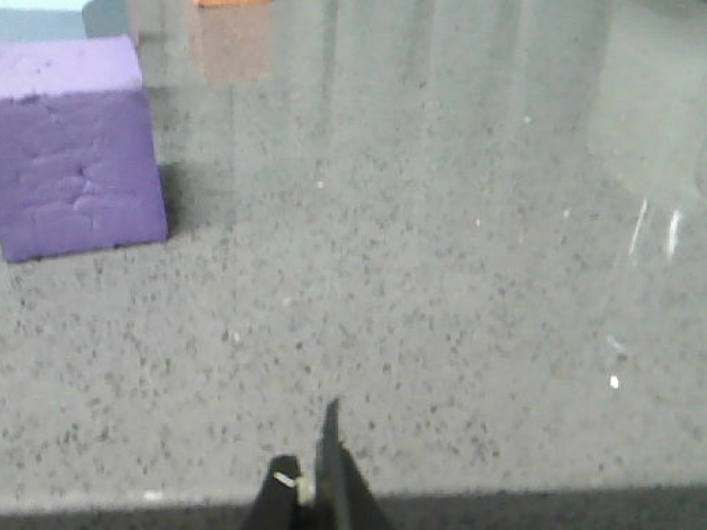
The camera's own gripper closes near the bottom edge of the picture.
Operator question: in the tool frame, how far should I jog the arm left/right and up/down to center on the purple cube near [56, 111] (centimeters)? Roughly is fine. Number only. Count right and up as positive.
(-8, 5)

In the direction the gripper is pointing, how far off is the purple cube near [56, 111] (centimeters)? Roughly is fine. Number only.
14

